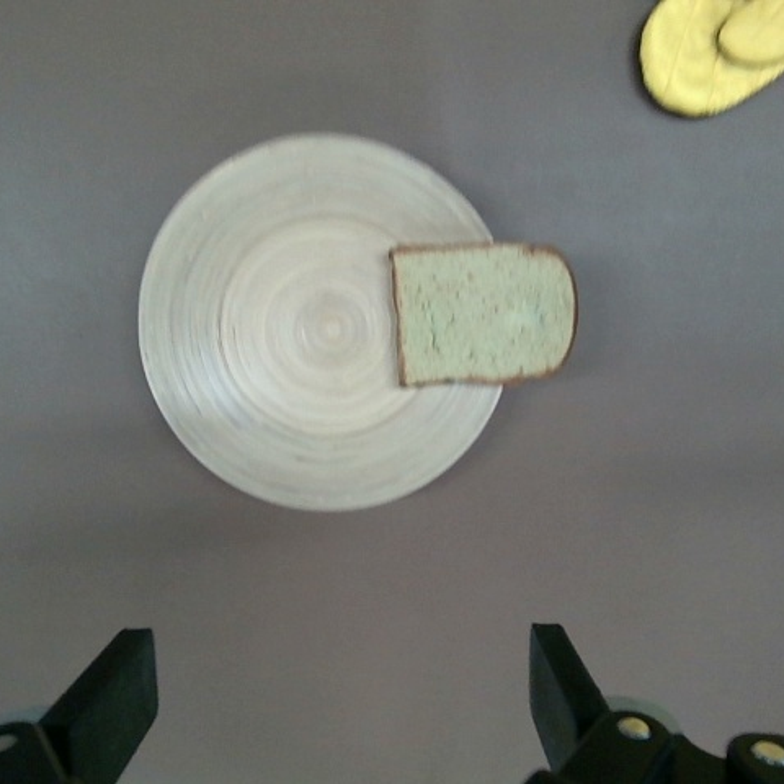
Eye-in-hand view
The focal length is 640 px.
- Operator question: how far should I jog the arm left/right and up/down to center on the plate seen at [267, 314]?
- Shift 91 mm left and 101 mm up.
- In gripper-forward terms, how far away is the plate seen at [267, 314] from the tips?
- Around 381 mm to go.
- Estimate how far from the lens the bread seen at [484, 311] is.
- That's 491 mm.
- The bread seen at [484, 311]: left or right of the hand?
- The answer is right.
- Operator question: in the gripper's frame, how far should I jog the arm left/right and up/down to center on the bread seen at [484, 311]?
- It's 86 mm right and 101 mm up in the gripper's frame.
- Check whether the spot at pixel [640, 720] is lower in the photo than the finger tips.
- Yes.
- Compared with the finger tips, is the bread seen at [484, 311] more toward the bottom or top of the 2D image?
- The bread seen at [484, 311] is nearer the top of the 2D image than the finger tips.
